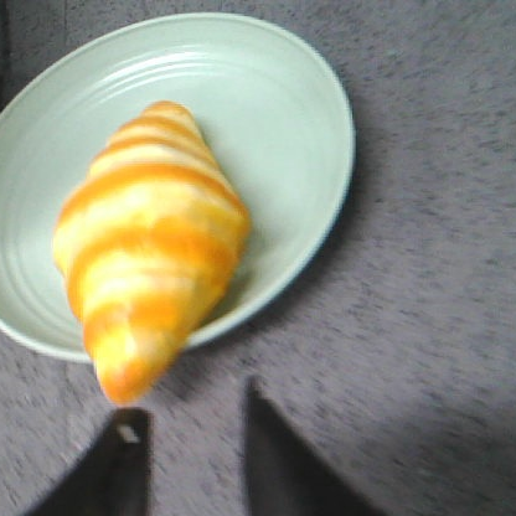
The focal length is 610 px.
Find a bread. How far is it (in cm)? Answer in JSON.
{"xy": [150, 235], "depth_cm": 22.4}
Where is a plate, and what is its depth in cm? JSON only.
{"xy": [266, 99], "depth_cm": 30.8}
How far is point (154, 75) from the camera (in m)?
0.339
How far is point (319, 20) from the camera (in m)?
0.338
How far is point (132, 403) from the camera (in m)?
0.263
